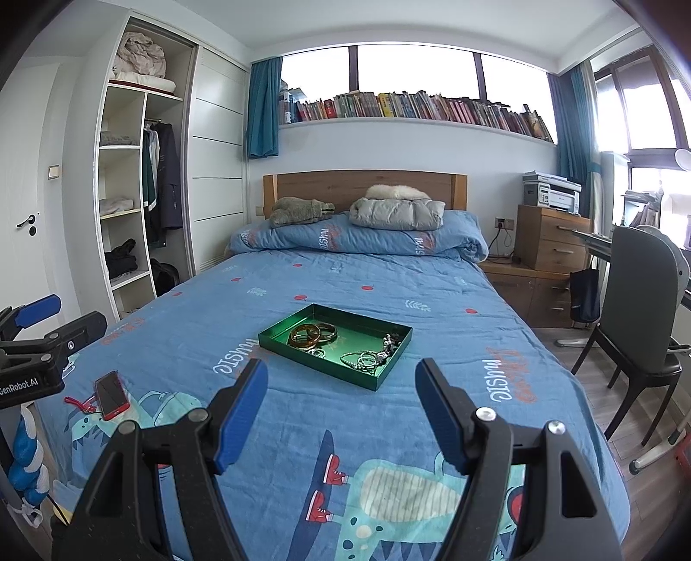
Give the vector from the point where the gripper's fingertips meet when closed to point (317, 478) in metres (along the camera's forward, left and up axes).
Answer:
(0.162, 0.034, -0.217)

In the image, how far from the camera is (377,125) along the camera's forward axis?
5.573 feet

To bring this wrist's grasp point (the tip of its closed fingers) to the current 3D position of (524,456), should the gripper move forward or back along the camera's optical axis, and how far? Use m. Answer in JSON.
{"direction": "back", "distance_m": 0.070}

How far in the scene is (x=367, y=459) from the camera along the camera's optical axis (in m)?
0.320

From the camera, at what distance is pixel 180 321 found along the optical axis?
0.715 meters

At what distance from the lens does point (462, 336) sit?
638 millimetres

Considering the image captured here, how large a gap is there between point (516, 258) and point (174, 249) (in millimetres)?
2472

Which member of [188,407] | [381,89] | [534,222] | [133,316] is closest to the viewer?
[188,407]

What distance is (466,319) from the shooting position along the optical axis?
0.730 metres

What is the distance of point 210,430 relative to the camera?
2.78 inches

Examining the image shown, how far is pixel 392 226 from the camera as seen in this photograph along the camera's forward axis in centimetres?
143.3

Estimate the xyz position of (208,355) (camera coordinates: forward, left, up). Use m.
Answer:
(0.552, 0.312, -0.153)

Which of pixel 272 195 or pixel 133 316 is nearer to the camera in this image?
pixel 133 316

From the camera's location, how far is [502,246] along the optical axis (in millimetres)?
1756

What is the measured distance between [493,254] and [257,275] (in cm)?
165.9

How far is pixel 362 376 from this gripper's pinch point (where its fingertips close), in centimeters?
35.8

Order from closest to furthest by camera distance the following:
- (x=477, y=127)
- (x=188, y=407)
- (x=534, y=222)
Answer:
(x=188, y=407)
(x=534, y=222)
(x=477, y=127)

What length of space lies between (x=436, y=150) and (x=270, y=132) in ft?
4.223

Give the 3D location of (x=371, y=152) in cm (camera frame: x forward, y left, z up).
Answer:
(177.4, -21.8, 102.8)

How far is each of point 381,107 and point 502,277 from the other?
1.514 meters

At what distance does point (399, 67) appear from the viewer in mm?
1606

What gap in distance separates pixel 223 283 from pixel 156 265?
81.1cm

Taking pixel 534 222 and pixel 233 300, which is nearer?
pixel 233 300

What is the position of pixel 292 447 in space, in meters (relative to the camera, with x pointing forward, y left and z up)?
(0.339, 0.074, -0.233)

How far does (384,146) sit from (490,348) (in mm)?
1687

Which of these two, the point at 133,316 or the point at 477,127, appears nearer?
the point at 133,316

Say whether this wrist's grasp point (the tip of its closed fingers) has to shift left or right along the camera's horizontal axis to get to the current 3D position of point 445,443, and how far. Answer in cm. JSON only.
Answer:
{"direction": "right", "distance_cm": 3.5}
